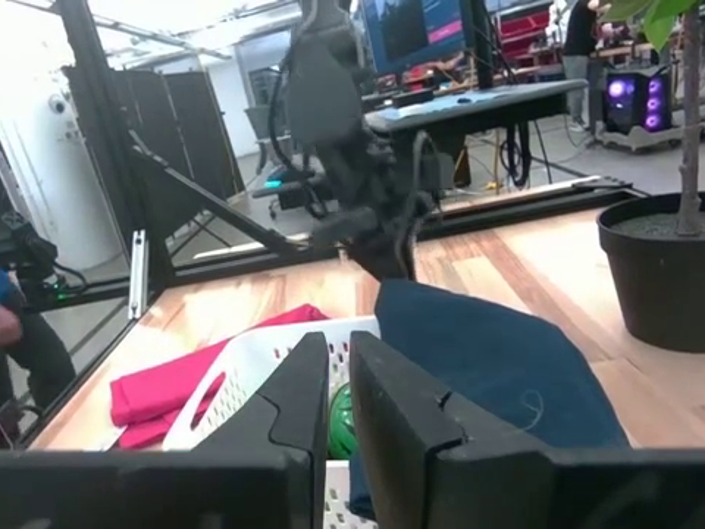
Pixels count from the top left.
Is the black pot @ x=688, y=279 within a radius of 90 cm around the gripper fingertips? (Y/N)
Answer:
Y.
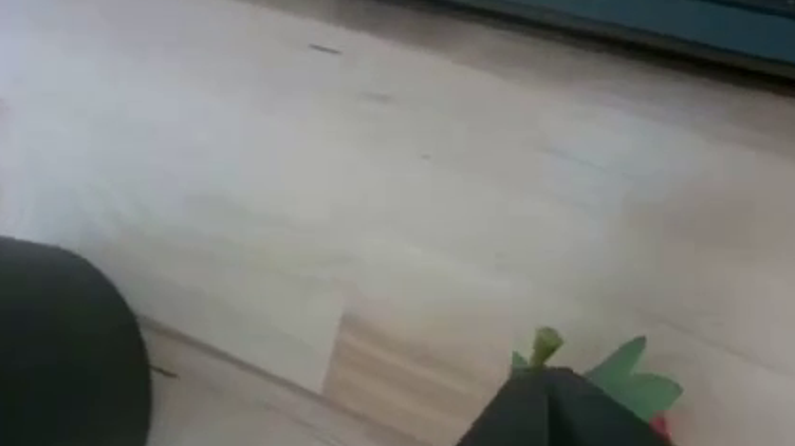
Is the black pot @ x=12, y=363 within a radius of 5.8 cm around the gripper fingertips? (Y/N)
Answer:
N.
